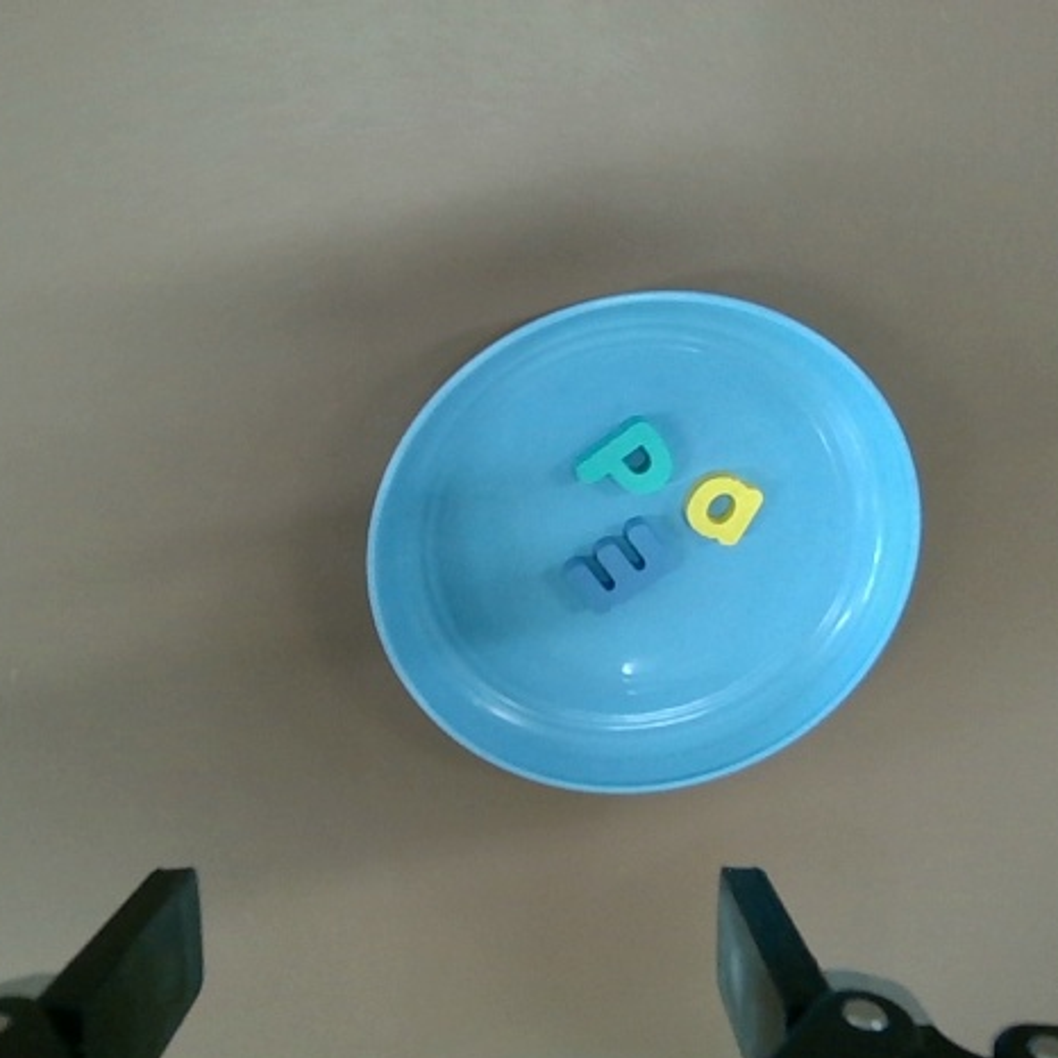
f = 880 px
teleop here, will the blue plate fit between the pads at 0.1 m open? No
